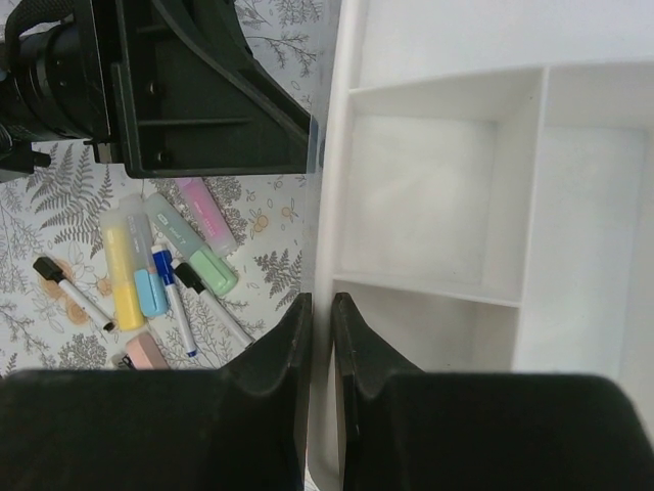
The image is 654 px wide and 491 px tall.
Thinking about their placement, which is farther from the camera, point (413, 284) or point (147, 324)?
point (147, 324)

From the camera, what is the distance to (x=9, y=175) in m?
0.26

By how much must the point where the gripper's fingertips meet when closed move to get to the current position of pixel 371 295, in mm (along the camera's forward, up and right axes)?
(9, 1, 19)

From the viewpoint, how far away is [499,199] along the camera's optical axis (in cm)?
14.7

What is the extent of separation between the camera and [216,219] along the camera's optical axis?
0.37 m

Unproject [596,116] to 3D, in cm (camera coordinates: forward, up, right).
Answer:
(14.6, 4.9, 9.9)

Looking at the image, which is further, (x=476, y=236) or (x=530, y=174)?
(x=476, y=236)

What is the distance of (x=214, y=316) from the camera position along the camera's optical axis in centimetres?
38.2

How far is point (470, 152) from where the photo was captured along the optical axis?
0.496 ft

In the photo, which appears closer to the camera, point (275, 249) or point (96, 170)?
point (275, 249)

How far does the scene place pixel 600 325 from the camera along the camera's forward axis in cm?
16.1

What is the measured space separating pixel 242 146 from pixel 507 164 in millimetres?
109

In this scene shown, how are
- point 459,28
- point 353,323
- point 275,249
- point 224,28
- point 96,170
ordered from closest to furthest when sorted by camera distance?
point 353,323 < point 459,28 < point 224,28 < point 275,249 < point 96,170

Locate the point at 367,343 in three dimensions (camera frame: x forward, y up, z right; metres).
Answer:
(0.094, -0.022, 0.009)

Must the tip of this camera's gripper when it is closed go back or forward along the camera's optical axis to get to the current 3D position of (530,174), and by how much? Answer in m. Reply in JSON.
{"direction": "back", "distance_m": 0.021}

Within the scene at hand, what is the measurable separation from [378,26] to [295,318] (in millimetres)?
112

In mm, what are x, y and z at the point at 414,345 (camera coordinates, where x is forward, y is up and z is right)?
(161, -38, 35)

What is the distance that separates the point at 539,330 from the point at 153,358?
335 mm

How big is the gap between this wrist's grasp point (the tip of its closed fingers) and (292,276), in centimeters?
22.3

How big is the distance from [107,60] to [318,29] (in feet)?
0.81

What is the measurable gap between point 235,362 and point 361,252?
8.1 cm

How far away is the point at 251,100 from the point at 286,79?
22.3cm

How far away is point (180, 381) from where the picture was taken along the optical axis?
0.03 metres

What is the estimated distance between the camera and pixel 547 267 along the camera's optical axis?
6.29 inches

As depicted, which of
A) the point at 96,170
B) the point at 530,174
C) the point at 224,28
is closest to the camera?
the point at 530,174

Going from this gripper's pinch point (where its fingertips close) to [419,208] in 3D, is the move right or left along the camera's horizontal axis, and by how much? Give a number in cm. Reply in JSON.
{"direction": "right", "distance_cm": 3.6}

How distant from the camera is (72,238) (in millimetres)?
408
